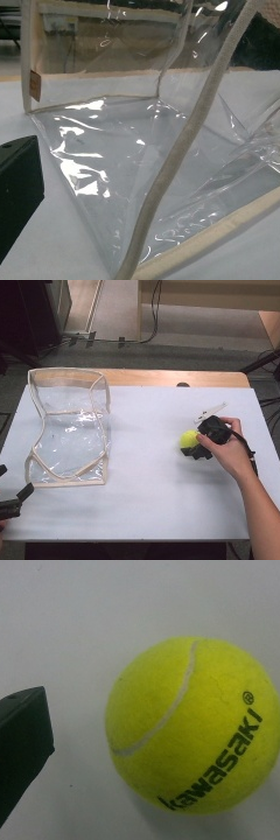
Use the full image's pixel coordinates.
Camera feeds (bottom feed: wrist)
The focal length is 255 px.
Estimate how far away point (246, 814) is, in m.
0.122
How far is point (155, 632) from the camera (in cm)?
14.8
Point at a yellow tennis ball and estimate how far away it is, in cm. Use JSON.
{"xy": [195, 727], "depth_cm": 7.0}
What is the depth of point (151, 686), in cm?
7.6
